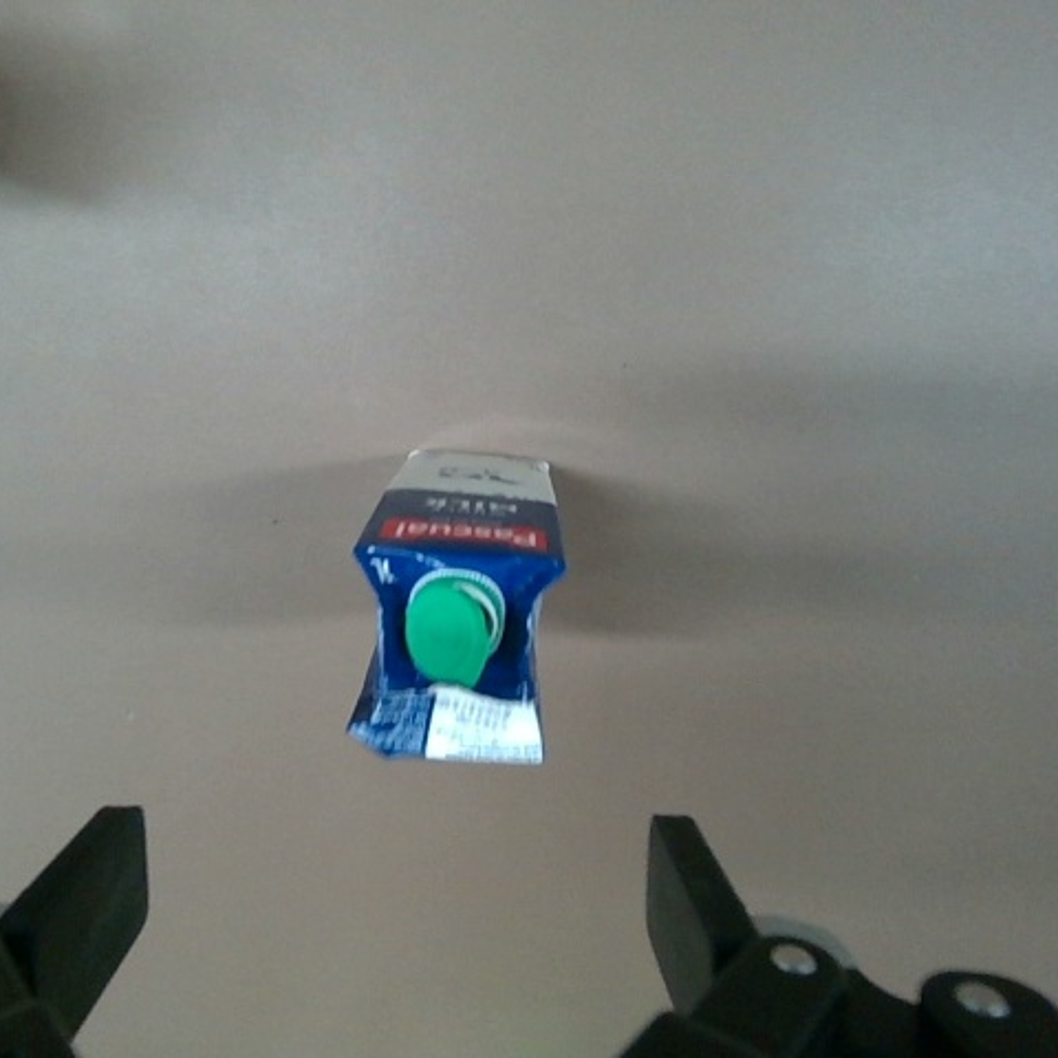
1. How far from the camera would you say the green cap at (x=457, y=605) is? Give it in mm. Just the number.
262
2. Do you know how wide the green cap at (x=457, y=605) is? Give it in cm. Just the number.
2.9
